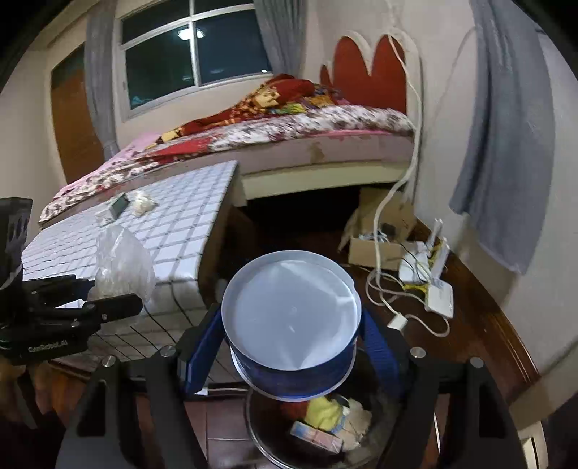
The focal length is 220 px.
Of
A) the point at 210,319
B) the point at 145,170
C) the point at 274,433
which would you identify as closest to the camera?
the point at 210,319

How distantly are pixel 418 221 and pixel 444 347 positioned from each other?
610 mm

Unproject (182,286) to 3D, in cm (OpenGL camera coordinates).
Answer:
(-11.3, -3.9, -20.9)

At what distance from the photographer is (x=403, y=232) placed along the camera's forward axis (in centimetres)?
74.9

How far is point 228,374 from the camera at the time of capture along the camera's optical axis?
34.0 centimetres

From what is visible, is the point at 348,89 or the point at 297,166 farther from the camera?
the point at 348,89

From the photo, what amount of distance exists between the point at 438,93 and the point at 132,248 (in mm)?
976

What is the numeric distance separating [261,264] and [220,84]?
2249mm

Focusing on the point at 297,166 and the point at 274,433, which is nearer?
the point at 274,433

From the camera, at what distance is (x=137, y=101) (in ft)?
4.87

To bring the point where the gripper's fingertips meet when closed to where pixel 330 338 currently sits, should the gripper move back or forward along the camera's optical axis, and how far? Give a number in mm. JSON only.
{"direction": "back", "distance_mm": 36}

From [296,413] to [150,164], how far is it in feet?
2.86

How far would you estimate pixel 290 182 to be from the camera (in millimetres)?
780

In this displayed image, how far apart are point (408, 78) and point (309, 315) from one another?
98.1 centimetres

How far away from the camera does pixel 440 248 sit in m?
0.64

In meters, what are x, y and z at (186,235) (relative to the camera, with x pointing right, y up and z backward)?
(-0.144, 0.019, -0.283)

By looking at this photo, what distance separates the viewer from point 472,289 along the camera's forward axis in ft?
1.92

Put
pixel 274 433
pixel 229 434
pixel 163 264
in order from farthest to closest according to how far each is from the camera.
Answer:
pixel 229 434 > pixel 274 433 > pixel 163 264

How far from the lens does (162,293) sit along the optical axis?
0.680 feet

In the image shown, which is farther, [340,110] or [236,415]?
[340,110]

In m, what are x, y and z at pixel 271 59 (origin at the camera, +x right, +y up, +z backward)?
(-0.179, 1.725, -1.469)

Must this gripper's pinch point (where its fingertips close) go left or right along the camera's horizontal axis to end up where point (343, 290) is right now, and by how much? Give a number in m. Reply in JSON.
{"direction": "right", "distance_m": 0.025}

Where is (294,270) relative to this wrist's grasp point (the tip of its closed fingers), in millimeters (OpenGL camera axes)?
(1, 25, 12)

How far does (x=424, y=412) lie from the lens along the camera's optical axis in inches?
1.68

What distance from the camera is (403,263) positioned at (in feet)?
2.48

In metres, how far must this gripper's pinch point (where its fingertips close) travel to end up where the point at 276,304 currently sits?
0.03

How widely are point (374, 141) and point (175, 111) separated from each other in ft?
6.34
